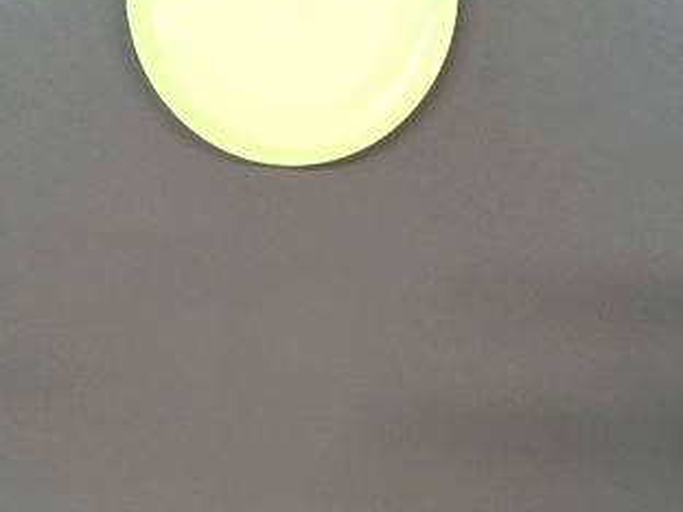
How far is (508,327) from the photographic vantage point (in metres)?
0.54

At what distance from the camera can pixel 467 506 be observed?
569 millimetres

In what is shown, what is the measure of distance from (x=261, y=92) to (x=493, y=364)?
0.22m

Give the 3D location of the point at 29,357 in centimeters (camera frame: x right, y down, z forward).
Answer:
(-20.6, 6.7, 54.7)

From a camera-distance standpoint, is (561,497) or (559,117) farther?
(561,497)

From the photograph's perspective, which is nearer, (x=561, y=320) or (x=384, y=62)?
(x=384, y=62)

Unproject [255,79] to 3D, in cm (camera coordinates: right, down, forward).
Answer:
(-5.1, -10.3, 50.6)

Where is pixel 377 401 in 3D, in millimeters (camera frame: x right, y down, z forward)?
(23, 96, 553)

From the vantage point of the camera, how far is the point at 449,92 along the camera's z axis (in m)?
0.51

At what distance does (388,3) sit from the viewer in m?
0.49

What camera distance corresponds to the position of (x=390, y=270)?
534 millimetres

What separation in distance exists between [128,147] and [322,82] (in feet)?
0.41

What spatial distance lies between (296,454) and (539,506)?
0.554ft

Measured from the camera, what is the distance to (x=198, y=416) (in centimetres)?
55.5

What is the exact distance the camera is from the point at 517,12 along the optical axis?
1.646 feet

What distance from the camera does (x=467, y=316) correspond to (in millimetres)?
541

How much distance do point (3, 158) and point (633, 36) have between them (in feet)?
1.25

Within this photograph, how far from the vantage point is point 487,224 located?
52.8 cm

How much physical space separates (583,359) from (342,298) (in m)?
0.16

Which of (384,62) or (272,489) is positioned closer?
(384,62)

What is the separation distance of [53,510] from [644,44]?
0.48 metres
